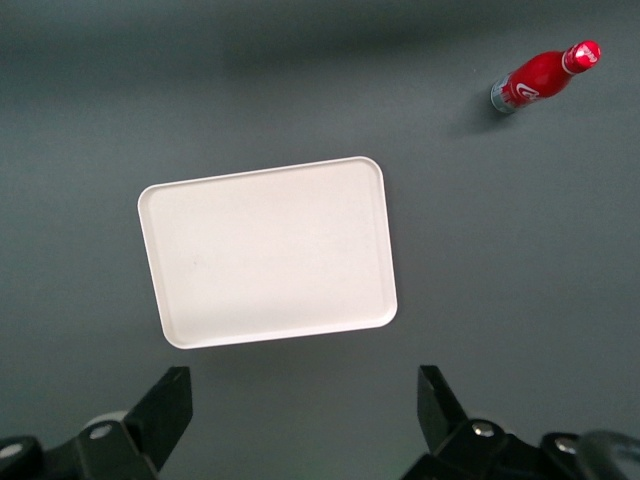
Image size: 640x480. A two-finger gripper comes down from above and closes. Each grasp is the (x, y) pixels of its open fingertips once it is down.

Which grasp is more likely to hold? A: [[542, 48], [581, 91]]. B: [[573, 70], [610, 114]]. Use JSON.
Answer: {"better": "A", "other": "finger_hits_object"}

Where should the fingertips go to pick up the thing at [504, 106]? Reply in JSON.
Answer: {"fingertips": [[555, 44], [572, 87]]}

